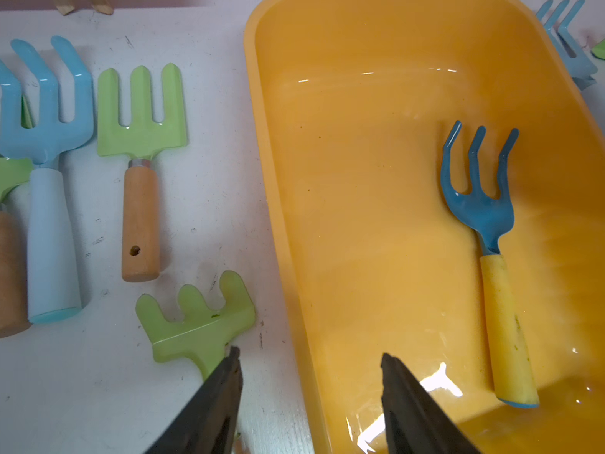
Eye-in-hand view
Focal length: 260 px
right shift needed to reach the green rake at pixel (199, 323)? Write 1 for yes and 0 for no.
0
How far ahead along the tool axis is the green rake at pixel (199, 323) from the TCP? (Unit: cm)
7.3
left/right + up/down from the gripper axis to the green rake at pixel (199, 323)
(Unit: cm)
left by 7.8, then down by 5.4
